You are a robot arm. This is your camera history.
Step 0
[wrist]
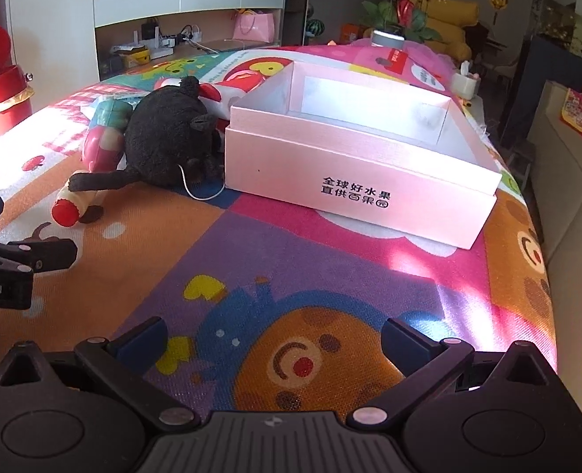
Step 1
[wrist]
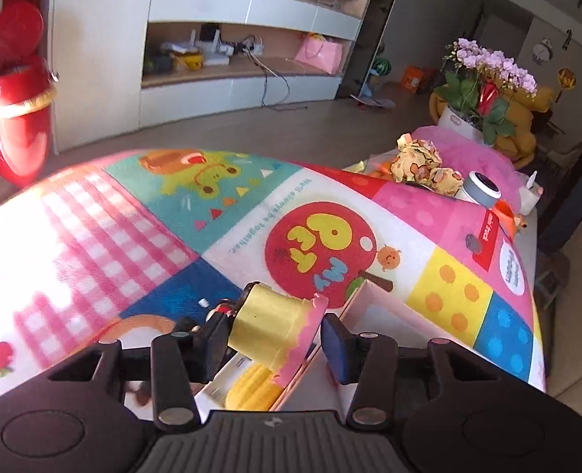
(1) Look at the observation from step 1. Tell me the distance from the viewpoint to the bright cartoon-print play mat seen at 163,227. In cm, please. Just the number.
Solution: 34
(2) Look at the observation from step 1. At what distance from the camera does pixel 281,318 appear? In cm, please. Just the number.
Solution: 13
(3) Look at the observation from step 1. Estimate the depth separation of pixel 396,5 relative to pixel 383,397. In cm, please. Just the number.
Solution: 246
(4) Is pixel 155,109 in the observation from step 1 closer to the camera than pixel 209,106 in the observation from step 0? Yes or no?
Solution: no
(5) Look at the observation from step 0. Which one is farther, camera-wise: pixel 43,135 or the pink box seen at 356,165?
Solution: pixel 43,135
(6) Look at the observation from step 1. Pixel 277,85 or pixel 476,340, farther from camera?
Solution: pixel 277,85
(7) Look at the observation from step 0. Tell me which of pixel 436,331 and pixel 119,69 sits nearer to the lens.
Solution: pixel 436,331
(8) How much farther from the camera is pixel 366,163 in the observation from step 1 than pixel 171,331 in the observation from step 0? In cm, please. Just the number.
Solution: 68
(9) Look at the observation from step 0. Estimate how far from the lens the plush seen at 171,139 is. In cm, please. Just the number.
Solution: 21
